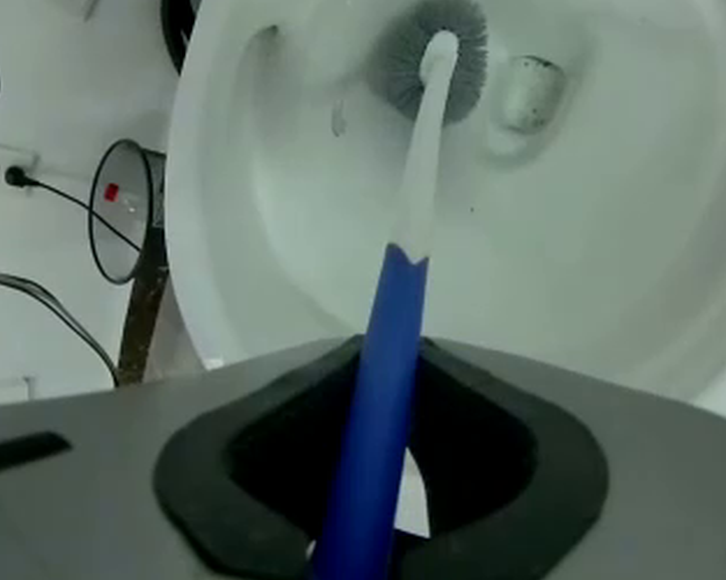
So how far away from us is the toilet bowl located at (x=699, y=170) in this picture? Answer in centimetres. Leave out the unit. 13.7
Give me the direct distance from the point at (x=497, y=26) to the toilet bowl located at (x=699, y=170). Answer in centimetres. Leave out the unit. 22.3
The point at (x=133, y=196) to the point at (x=209, y=295), how far? Answer in centimetres. Leave out the unit. 55.7
Which of the point at (x=209, y=295) or the point at (x=133, y=196) is the shorter distance from the camera? point at (x=209, y=295)
How far does the camera sit from the point at (x=151, y=154)? Answer in centimetres. Leave out the unit. 51.8
need distance the point at (x=151, y=154) to the point at (x=636, y=325)
Answer in centimetres. Leave out the unit. 66.0
Depth reading at the point at (x=497, y=26)? Answer in centimetres. Leave out the unit. 24.6
